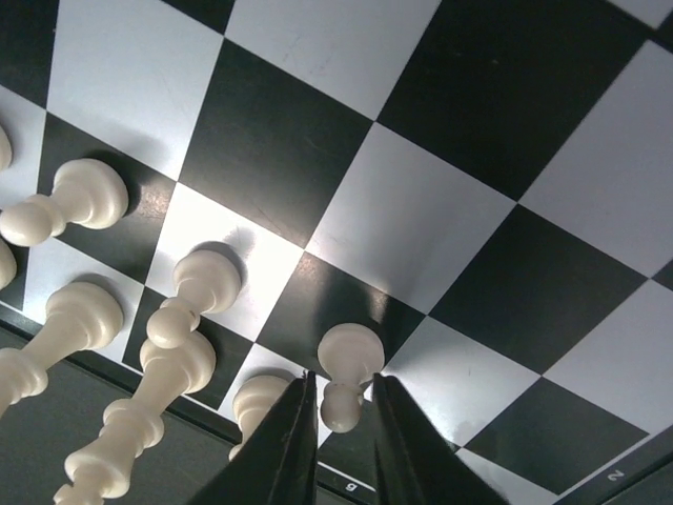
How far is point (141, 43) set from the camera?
0.078 metres

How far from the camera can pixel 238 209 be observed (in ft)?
0.295

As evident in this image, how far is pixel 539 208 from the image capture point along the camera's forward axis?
3.10 inches

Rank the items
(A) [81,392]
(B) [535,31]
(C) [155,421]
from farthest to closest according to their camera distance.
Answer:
(A) [81,392] → (C) [155,421] → (B) [535,31]

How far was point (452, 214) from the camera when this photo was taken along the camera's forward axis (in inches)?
3.23

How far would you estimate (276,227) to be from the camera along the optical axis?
9.0 centimetres

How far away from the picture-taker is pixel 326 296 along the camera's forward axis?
96 millimetres

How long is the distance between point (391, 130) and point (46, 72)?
0.071 m

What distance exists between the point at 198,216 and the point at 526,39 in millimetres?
72

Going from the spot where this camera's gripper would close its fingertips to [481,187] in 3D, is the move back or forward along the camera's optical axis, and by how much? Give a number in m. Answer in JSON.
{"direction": "back", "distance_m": 0.017}

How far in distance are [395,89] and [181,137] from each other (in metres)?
0.044

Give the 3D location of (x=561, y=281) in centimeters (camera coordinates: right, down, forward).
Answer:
(4.7, 0.6, 8.5)

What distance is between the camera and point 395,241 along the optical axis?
0.087 meters

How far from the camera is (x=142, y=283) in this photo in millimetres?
105

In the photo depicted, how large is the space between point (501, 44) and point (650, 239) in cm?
4.7

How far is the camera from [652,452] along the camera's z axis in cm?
10.1

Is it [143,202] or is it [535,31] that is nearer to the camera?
[535,31]

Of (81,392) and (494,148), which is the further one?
(81,392)

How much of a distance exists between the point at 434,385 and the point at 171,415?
8.1 cm

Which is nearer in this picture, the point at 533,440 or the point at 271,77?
the point at 271,77

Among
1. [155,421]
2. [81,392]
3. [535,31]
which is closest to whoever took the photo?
[535,31]

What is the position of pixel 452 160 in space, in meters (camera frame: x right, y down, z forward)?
(0.023, -0.018, 0.077)

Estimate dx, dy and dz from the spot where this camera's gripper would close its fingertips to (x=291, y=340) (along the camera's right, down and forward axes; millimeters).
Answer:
(-13, -11, 9)

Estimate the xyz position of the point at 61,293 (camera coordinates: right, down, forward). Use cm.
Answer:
(-6.9, 1.0, 10.4)

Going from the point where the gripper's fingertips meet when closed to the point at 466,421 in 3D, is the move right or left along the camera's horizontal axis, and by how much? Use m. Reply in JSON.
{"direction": "right", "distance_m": 0.032}

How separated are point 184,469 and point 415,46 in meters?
0.172

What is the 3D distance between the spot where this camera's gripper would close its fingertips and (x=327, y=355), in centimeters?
1.0
